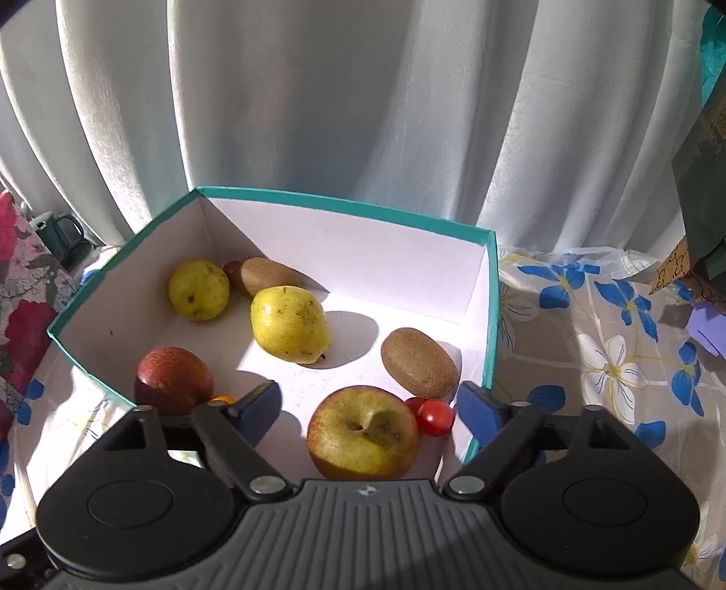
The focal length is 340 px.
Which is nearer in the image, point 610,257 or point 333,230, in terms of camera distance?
point 333,230

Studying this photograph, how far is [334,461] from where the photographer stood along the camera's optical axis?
18.1 centimetres

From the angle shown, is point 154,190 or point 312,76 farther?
point 154,190

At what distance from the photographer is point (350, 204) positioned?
0.860ft

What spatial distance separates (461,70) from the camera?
254mm

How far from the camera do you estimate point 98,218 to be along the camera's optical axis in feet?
1.23

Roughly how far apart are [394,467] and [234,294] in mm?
246

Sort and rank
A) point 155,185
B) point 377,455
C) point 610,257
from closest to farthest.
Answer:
1. point 377,455
2. point 155,185
3. point 610,257

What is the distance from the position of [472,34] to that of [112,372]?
448 mm

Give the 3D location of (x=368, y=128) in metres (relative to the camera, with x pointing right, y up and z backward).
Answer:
(0.001, 0.183, -0.316)

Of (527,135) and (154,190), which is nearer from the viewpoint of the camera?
(527,135)

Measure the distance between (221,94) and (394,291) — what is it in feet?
0.85

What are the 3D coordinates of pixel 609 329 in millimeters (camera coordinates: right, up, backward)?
(270, -27, -308)

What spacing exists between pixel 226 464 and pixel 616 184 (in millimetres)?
451

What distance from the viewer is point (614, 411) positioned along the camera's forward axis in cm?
24.3

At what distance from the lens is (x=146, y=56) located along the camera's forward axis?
217mm

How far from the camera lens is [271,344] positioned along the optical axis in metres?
0.25

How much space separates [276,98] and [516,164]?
0.853 feet

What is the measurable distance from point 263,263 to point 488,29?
12.39 inches

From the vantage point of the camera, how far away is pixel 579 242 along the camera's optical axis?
0.38 meters

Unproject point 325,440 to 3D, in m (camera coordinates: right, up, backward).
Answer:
(-0.025, -0.079, -0.188)

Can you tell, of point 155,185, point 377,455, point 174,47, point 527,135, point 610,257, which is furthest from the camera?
point 610,257

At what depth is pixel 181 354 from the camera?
22.5cm
